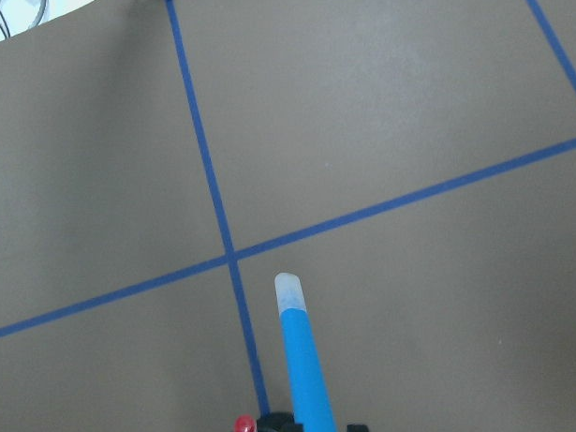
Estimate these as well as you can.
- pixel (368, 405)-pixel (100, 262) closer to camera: pixel (368, 405)
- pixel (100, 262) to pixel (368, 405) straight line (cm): 32.3
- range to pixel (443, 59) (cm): 47.9
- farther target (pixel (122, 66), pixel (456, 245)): pixel (122, 66)
